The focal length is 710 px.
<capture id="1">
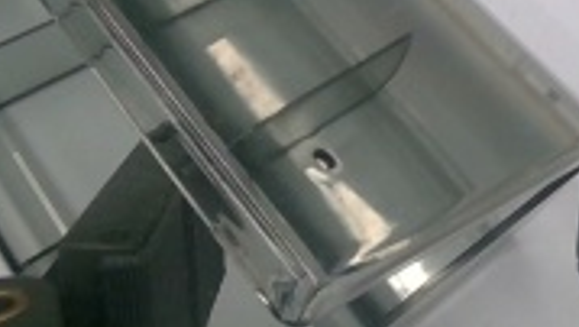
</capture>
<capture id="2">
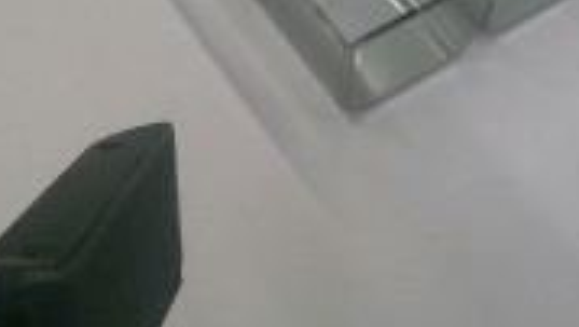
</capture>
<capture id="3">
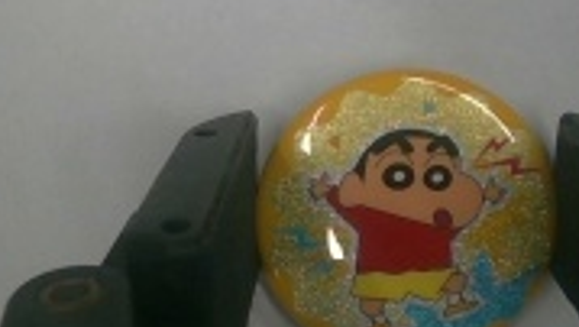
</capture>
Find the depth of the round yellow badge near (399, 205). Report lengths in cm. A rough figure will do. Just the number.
10
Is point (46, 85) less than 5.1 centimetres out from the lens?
no
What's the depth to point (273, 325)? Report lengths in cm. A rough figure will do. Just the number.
11
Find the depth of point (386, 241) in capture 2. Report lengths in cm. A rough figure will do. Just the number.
22
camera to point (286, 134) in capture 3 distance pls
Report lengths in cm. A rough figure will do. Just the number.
11
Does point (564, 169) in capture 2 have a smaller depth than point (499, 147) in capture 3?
no
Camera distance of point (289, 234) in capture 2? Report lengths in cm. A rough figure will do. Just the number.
22
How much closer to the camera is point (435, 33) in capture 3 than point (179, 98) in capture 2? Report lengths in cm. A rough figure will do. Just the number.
13
